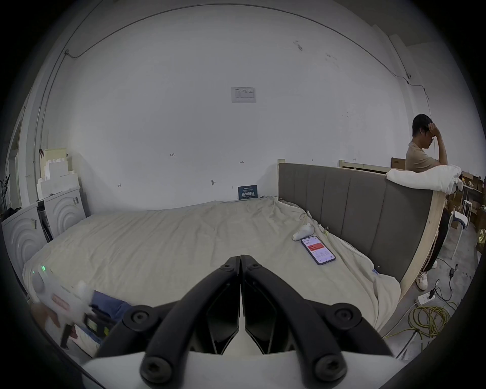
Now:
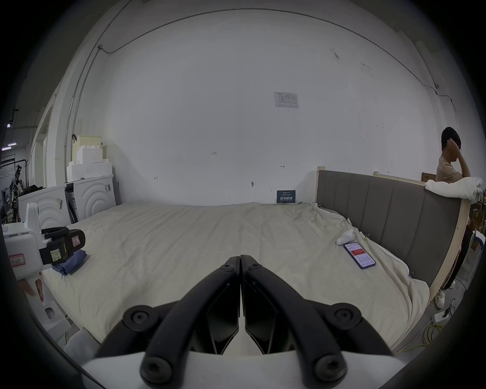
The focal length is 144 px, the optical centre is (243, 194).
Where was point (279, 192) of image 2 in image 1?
[240, 188]
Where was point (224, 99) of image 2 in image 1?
[180, 98]
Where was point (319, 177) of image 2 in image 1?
[279, 170]
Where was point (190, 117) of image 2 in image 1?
[148, 120]
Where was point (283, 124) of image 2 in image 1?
[240, 119]
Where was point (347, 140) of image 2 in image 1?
[308, 131]
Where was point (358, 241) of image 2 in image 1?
[317, 235]
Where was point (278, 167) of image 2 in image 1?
[237, 163]
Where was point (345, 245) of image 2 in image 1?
[302, 239]
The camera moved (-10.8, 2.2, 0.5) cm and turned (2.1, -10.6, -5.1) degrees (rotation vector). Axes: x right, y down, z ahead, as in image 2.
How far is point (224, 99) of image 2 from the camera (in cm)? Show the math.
Same point in image 1: (180, 98)
Lens distortion: too large to triangulate
Estimated depth ≈ 112.9 cm
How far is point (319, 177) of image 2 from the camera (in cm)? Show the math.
Same point in image 1: (279, 170)
Lens distortion: too large to triangulate
Estimated depth ≈ 111.2 cm
